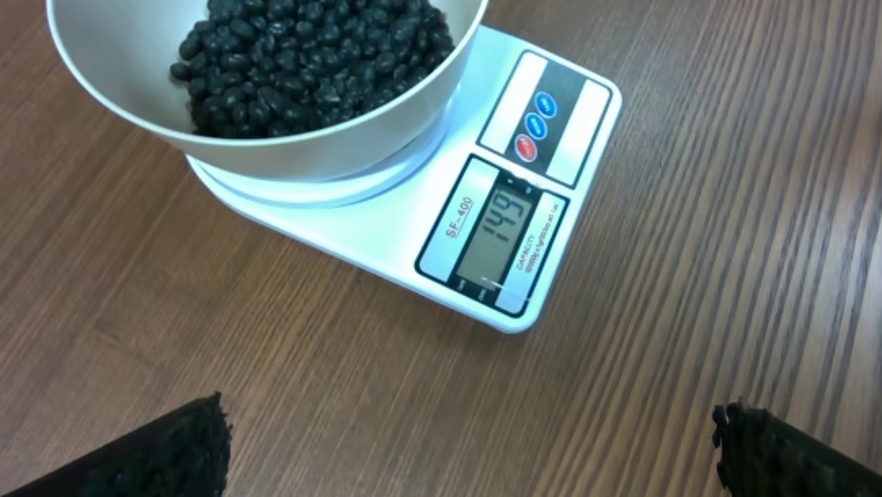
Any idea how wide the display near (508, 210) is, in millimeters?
21 mm
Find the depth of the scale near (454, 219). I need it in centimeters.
25.7 cm
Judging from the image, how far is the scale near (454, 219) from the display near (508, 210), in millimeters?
27 mm
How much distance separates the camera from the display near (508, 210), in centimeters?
26.3 cm
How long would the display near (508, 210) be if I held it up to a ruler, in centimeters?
5.1 cm
